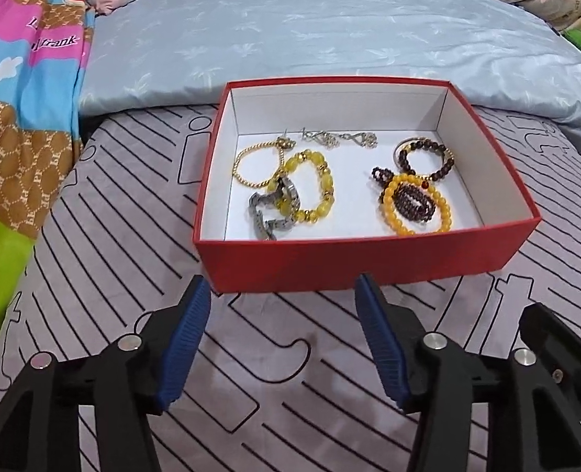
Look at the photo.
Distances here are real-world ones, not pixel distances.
Measured point to point, pixel (66,45) and pixel (41,77) are nine centimetres apart.
Pixel (66,45) has a depth from the camera of thirty-six centimetres.
The distance from the camera to pixel (539,96) exceeds that to pixel (220,316) by twelve centimetres.
